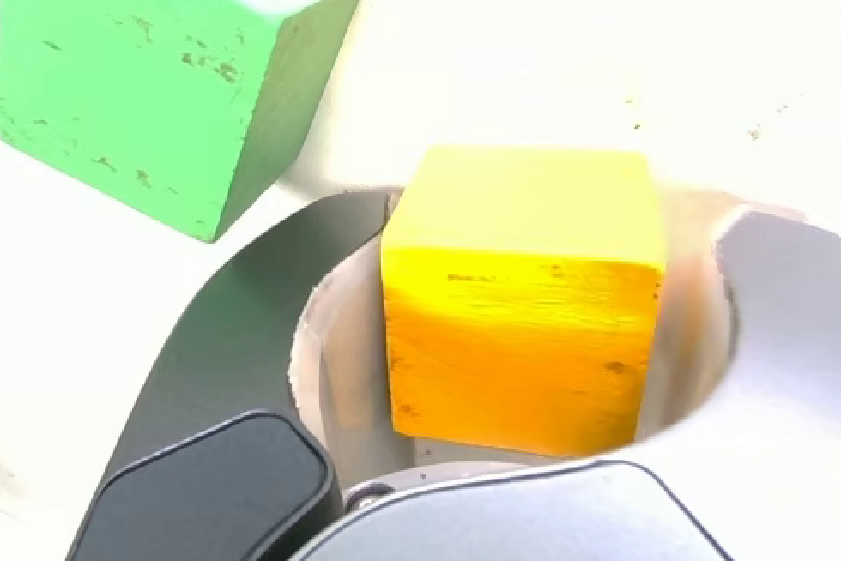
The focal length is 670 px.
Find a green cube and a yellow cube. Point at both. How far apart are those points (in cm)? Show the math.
Green cube: pixel (165, 84), depth ≈ 9.5 cm
Yellow cube: pixel (524, 256), depth ≈ 9.1 cm
Offset across the image ≈ 5.6 cm
Depth offset = 9.5 - 9.1 = 0.4 cm
Straight-line distance = sqrt(offset across the image^2 + depth offset^2) = sqrt(5.6^2 + 0.4^2) = 5.6 cm
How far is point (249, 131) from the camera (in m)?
0.097
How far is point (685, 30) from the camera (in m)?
0.112
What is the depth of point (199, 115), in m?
0.096
